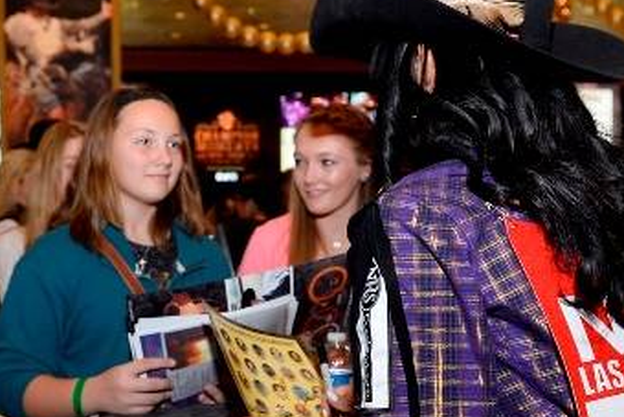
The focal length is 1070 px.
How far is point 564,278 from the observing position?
111 cm

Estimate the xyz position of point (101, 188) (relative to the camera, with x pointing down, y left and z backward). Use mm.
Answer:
(-44, 463, -2357)

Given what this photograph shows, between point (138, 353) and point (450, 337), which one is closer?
point (450, 337)

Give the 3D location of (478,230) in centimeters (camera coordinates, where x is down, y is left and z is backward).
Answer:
(2, -17, -109)

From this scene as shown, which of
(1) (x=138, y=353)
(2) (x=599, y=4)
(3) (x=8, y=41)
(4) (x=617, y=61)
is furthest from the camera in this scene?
(2) (x=599, y=4)

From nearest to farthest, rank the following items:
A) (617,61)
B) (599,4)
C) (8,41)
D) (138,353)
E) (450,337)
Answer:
1. (450,337)
2. (617,61)
3. (138,353)
4. (8,41)
5. (599,4)

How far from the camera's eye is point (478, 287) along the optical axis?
107 centimetres

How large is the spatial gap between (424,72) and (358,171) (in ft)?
5.68

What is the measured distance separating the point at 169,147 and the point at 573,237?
55.2 inches

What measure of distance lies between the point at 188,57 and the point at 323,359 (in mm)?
12636

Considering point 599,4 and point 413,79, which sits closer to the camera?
point 413,79

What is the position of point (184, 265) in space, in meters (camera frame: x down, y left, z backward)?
(0.13, 0.29, -2.42)

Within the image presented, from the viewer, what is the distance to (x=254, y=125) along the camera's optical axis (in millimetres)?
15145

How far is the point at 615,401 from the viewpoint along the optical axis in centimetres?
109

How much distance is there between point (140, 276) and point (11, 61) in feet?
13.3

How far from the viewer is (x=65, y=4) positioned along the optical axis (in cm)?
609

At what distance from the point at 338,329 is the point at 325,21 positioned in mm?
762

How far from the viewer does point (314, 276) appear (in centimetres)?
189

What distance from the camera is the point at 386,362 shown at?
1.08 m

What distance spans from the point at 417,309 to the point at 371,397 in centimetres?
10

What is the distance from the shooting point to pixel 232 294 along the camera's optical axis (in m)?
1.94

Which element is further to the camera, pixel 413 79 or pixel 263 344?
pixel 263 344

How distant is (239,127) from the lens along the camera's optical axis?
15150 millimetres
